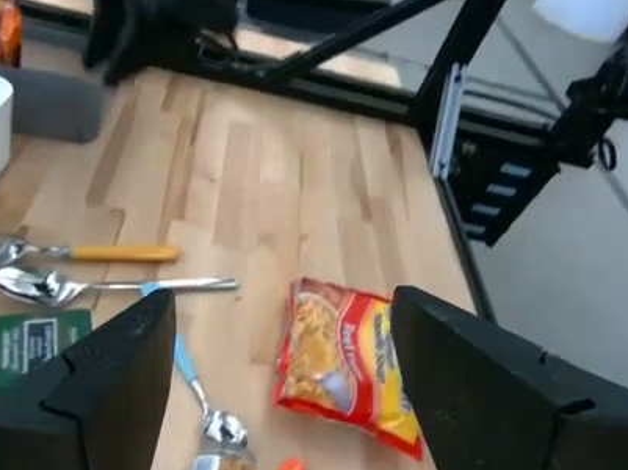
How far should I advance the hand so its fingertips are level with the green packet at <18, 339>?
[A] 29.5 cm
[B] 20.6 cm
[B]
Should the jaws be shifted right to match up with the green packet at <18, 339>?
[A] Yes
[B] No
[B]
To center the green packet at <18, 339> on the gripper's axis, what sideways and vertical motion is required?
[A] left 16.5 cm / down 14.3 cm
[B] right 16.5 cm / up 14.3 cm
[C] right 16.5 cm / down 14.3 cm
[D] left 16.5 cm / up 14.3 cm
[A]
